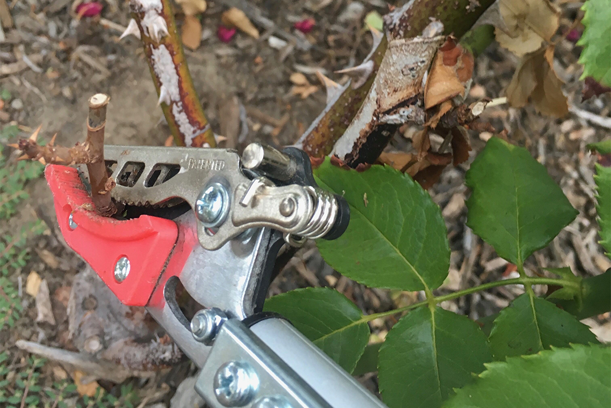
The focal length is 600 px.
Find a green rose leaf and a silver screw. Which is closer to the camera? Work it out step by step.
Green rose leaf: pixel (387, 229), depth ≈ 18.0 cm
Silver screw: pixel (213, 205), depth ≈ 15.4 cm
Comparison: 15.4 < 18.0
Closer: silver screw
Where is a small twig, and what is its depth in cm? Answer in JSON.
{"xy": [83, 362], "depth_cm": 26.2}
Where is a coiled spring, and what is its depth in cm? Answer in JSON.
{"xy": [316, 217], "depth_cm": 13.5}
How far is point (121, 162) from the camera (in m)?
0.183
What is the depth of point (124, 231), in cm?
16.8
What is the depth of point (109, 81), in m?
0.320
